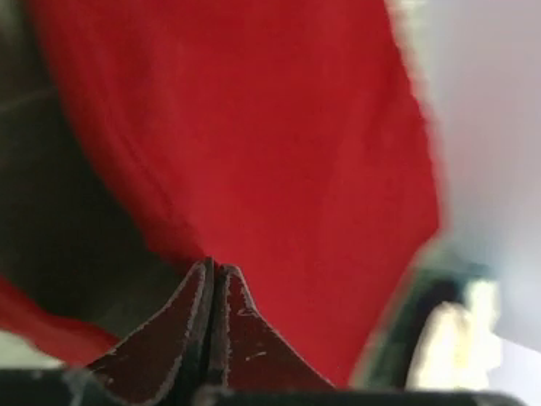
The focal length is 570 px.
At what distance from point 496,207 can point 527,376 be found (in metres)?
0.39

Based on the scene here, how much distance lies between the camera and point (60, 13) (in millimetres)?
239

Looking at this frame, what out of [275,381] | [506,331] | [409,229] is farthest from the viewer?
[506,331]

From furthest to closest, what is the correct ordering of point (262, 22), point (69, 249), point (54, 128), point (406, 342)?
point (406, 342) > point (262, 22) > point (69, 249) > point (54, 128)

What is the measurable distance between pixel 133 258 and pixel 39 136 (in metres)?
0.10

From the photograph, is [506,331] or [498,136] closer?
[498,136]

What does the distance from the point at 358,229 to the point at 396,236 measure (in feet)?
0.29

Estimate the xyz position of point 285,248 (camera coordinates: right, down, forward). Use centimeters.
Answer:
(1.2, 3.6, 45.5)

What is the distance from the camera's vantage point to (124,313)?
1.125 ft

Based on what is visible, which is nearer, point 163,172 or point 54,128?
point 54,128

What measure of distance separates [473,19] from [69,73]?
17.45 inches

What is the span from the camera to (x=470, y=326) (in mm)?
728

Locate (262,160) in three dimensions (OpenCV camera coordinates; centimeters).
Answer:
(-0.6, -3.0, 40.5)

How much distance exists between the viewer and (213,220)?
0.36 meters

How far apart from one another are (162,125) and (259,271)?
6.71 inches

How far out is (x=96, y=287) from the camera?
0.32 metres

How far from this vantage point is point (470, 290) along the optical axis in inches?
30.89

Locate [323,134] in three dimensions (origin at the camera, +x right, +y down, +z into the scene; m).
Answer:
(0.042, -0.055, 0.463)

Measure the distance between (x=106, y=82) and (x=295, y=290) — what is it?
0.27 meters

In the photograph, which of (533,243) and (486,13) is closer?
(486,13)

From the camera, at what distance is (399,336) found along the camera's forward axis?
2.571 feet

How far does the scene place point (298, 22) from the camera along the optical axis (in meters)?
0.40

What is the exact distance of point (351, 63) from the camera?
0.47 m
